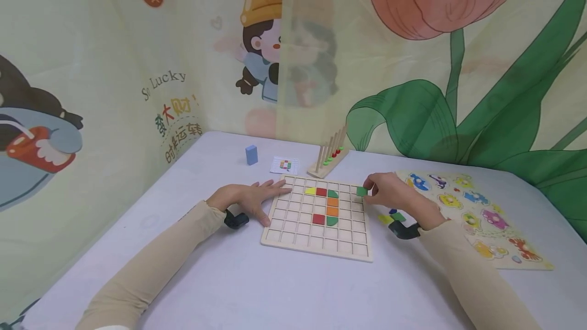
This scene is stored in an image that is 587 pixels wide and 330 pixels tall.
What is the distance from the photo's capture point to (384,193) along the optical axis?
1.411 ft

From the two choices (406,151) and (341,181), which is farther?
(406,151)

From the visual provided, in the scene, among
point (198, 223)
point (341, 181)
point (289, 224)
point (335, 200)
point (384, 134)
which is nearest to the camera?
point (198, 223)

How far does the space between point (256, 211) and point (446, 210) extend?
0.454 metres

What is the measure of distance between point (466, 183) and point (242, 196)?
0.606 metres

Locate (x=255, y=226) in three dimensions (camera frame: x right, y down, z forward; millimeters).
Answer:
(-83, 145, 458)

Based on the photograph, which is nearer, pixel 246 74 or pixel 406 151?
pixel 246 74

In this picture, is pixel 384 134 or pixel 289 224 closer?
pixel 289 224

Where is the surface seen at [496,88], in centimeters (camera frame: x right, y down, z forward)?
(49.6, -21.0, 53.1)

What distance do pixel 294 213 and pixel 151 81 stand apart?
0.553m

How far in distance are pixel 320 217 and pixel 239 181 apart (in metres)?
0.230

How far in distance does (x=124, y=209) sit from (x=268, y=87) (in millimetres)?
502

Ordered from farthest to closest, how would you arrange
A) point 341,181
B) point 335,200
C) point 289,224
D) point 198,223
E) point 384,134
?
1. point 384,134
2. point 341,181
3. point 335,200
4. point 289,224
5. point 198,223

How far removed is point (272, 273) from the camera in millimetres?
386

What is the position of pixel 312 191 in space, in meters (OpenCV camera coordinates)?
(0.044, 0.073, 0.543)

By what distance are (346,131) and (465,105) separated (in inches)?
12.37

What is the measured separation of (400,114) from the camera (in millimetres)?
612

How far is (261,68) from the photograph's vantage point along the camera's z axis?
582 millimetres

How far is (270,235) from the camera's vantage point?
0.444m

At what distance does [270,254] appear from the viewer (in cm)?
41.4

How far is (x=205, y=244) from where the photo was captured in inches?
16.62

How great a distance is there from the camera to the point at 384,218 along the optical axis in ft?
1.625

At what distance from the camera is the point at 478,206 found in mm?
539
